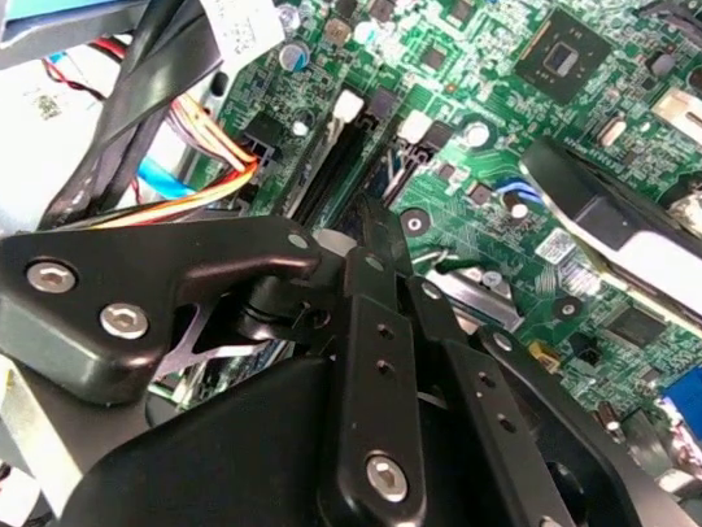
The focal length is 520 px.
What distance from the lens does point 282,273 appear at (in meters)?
0.11

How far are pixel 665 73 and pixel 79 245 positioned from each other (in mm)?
171

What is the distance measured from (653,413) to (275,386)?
0.23m

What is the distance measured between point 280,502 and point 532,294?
168 mm

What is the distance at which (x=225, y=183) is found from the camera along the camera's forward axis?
149 millimetres

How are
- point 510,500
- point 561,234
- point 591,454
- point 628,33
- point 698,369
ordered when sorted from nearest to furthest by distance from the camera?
point 510,500 → point 591,454 → point 628,33 → point 561,234 → point 698,369

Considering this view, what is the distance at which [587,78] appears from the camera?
16.5cm

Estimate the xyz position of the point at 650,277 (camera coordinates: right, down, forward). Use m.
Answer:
(0.069, 0.003, 0.121)

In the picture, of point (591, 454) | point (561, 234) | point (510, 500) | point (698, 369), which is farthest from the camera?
point (698, 369)

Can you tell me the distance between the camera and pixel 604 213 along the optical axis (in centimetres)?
11.6

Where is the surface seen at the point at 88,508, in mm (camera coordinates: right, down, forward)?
(-28, 26, 53)

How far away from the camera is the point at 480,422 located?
85 mm

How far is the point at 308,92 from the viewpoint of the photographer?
0.17 m

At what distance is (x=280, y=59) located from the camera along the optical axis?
0.527 ft

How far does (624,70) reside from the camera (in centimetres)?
16.3

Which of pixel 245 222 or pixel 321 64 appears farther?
pixel 321 64

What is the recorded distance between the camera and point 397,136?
0.17m

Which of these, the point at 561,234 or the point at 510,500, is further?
the point at 561,234

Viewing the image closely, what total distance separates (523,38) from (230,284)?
121 millimetres

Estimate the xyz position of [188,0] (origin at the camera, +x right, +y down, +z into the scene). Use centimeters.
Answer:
(-3.2, -5.2, 9.9)

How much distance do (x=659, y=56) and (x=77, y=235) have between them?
16.9 cm

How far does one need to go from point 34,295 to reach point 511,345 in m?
0.10

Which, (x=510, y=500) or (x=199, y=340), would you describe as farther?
(x=199, y=340)
